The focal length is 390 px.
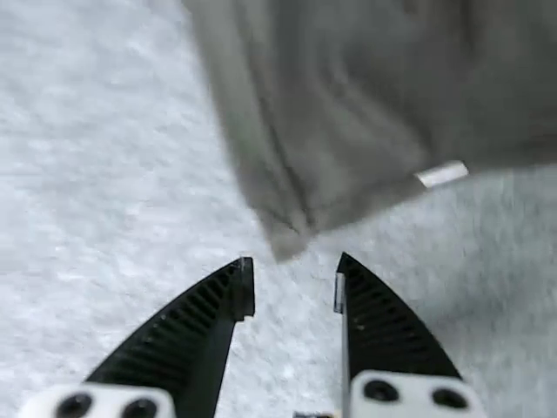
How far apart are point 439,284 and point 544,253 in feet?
0.158

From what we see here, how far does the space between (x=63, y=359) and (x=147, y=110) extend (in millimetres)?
147

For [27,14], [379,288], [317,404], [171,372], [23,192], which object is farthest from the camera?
[317,404]

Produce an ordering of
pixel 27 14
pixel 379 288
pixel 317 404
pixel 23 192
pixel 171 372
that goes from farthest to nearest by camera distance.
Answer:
pixel 317 404, pixel 23 192, pixel 27 14, pixel 379 288, pixel 171 372

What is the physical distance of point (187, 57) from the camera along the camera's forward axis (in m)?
0.153

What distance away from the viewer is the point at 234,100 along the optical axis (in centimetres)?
16.0

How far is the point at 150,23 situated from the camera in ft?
0.486

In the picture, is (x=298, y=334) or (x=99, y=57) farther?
(x=298, y=334)

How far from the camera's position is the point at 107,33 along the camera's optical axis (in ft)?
0.490

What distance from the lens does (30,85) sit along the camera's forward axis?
15.8 centimetres

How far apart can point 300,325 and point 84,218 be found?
0.383 feet

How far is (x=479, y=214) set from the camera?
176 millimetres

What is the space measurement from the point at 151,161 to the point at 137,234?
1.48 inches

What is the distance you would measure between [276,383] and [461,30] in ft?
0.617

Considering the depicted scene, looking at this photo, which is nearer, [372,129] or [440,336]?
[372,129]

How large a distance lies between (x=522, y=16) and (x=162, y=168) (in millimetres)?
150

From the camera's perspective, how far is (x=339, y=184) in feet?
0.570

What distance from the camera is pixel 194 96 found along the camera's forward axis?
160 millimetres

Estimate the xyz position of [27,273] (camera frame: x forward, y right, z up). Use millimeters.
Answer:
(196, -118, -34)

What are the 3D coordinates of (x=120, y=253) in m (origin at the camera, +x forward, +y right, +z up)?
(0.191, -0.071, -0.024)

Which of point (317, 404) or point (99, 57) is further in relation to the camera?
point (317, 404)

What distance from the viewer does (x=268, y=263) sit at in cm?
19.0

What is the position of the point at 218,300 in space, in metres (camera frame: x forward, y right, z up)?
(0.108, -0.013, -0.026)
